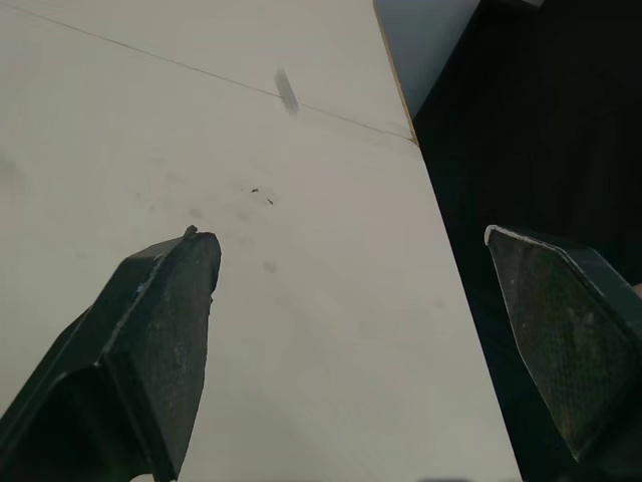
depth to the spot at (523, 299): 0.08 m.
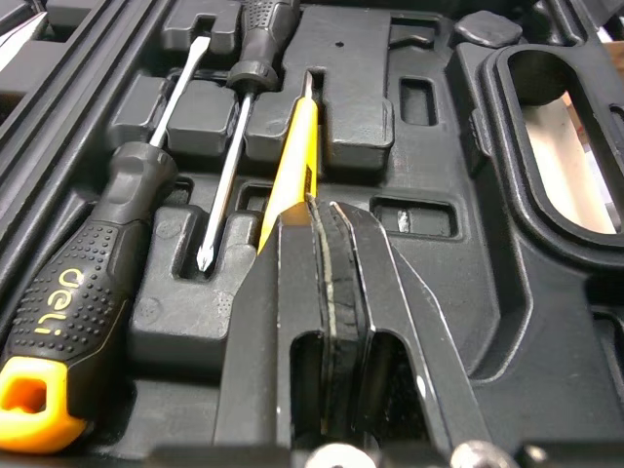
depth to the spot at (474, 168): 0.12 m.
